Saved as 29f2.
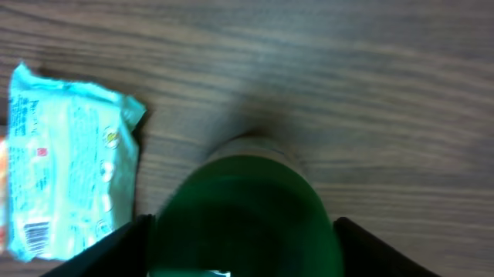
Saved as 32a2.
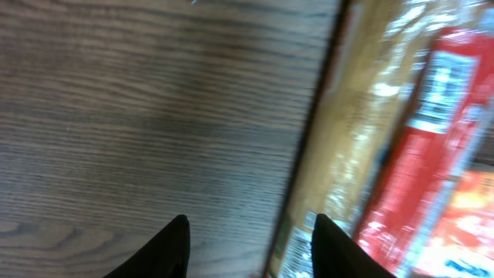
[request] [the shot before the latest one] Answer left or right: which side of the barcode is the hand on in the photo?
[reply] right
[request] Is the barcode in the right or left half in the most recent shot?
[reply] right
